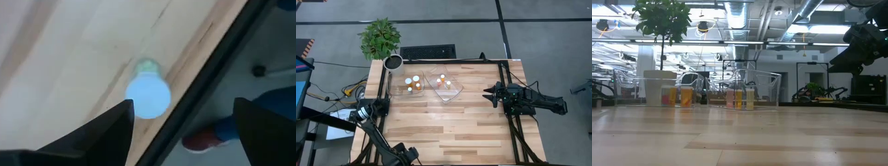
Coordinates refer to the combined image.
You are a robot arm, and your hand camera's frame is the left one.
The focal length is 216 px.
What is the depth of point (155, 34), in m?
0.179
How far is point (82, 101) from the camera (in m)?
0.188
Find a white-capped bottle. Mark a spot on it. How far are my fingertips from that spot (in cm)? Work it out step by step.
Where the fingertips would meet: at (182, 107), depth ≈ 11.0 cm
White-capped bottle: at (147, 92), depth ≈ 12.4 cm
Ahead = object depth - fingertip depth = 12.4 - 11.0 = 1.4 cm
Right of the fingertips ≈ -1.9 cm
Down from the fingertips ≈ -0.7 cm
Distance = sqrt(ahead^2 + right^2 + down^2) = sqrt(1.4^2 + (-1.9)^2 + (-0.7)^2) = 2.5 cm
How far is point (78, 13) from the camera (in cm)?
17.1
